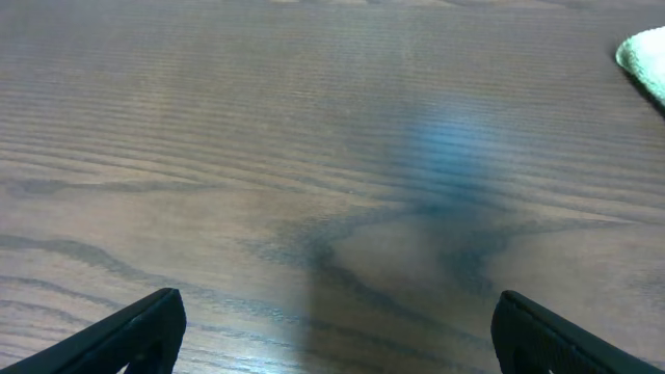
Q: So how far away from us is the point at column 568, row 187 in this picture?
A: 0.207 m.
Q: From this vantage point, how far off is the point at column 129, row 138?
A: Depth: 0.253 m.
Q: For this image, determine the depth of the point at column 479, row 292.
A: I'd say 0.188 m.
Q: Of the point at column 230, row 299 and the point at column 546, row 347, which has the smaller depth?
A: Pretty sure it's the point at column 546, row 347.
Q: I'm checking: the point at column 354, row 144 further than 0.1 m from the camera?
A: yes
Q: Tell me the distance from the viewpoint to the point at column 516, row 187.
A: The point at column 516, row 187 sits about 0.210 m away.
